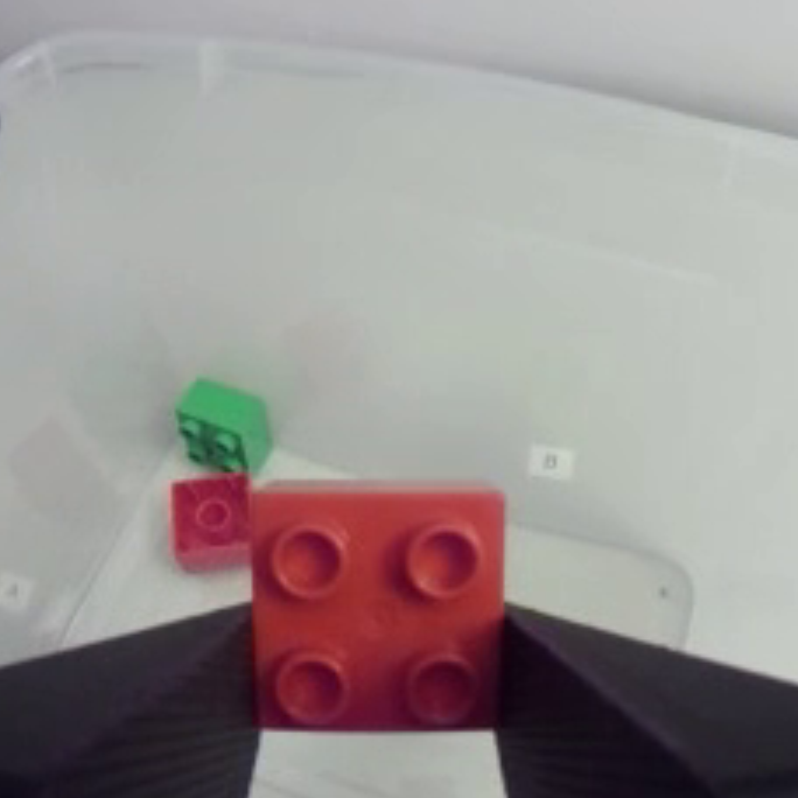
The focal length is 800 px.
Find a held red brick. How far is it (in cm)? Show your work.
Pixel: (376, 610)
Edge pixels: (253, 607), (502, 607)
Size in pixels = 502 − 253 = 249 px
Physical size ≈ 3.1 cm
Distance from the camera = focal length × physical size / size in pixels = 800 × 3.1 / 249 = 10.0 cm
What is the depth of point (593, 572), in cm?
29.9
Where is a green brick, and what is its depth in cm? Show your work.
Pixel: (218, 407)
Edge pixels: (175, 422), (269, 429)
Size in pixels = √((269 − 175)² + (429 − 422)²) = 94 px
Physical size ≈ 3.8 cm
Distance from the camera = focal length × physical size / size in pixels = 800 × 3.8 / 94 = 32.3 cm
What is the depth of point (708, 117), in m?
0.470
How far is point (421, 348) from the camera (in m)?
0.362
